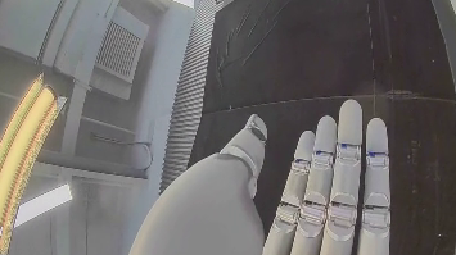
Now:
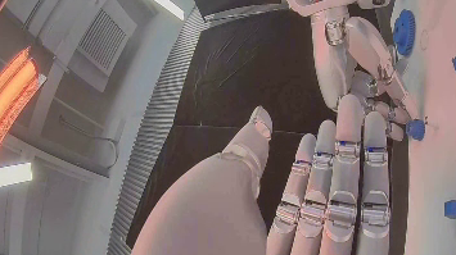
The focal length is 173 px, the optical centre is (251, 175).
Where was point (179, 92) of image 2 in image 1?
[203, 81]
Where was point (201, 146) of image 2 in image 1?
[234, 129]
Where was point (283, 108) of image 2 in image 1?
[317, 72]
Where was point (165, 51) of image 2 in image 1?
[182, 44]
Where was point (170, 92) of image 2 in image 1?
[194, 83]
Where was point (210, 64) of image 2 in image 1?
[230, 44]
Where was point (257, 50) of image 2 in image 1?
[278, 17]
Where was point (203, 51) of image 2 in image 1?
[221, 32]
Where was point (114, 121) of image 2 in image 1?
[144, 123]
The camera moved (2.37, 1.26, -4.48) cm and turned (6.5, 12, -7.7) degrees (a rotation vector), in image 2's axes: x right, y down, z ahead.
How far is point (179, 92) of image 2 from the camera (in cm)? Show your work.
In image 1: (203, 81)
Lens distortion: too large to triangulate
Estimated depth ≈ 119.9 cm
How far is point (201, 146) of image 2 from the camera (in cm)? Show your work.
In image 1: (234, 129)
Lens distortion: too large to triangulate
Estimated depth ≈ 95.0 cm
